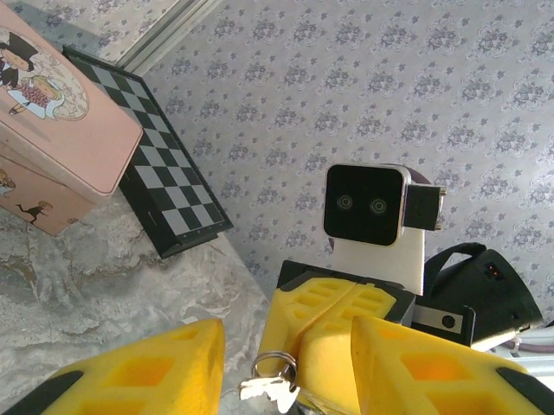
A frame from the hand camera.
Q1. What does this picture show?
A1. Yellow gripper fingers reach in near some keys on a ring, with a pink decorated box, a checkered board and some black and white equipment on a marbled surface in front of floral wallpaper.

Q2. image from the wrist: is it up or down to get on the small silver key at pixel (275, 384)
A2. Move down in the image.

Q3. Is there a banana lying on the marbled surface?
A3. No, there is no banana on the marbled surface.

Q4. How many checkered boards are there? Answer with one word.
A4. One

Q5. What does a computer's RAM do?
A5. Holds data temporarily while it's in use

